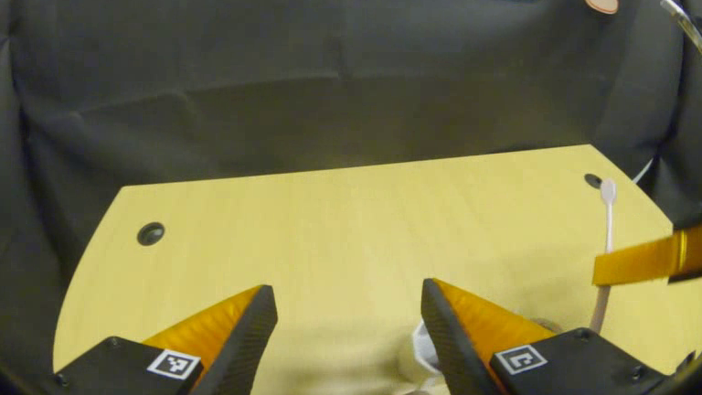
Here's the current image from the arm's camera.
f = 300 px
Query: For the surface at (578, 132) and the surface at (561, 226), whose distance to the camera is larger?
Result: The surface at (578, 132)
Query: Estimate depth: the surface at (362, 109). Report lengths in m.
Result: Around 0.45 meters
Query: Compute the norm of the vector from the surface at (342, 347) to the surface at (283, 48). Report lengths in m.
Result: Around 0.46 meters
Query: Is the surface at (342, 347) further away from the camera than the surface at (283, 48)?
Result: No
